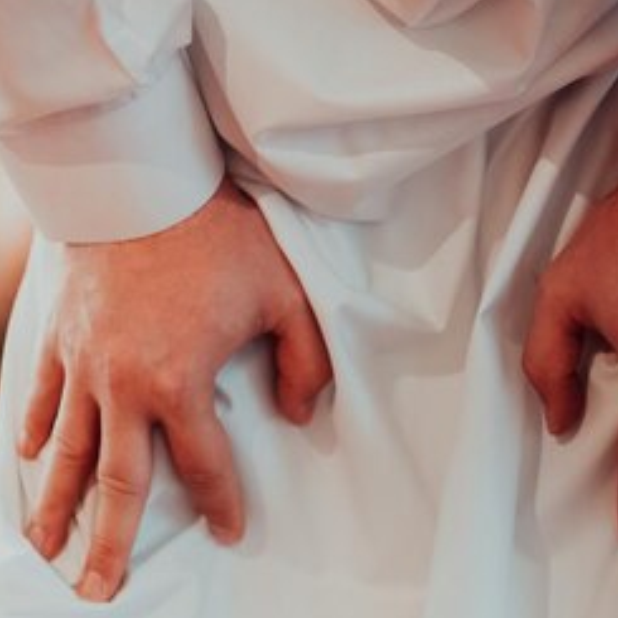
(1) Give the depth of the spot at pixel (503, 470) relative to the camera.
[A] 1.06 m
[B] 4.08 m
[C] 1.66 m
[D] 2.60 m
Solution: C
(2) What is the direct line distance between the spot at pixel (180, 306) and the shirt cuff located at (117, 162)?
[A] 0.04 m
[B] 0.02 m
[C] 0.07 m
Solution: C
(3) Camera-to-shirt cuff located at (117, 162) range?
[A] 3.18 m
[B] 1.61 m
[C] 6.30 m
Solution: B
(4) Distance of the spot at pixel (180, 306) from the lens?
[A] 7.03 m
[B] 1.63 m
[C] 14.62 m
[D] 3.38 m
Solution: B
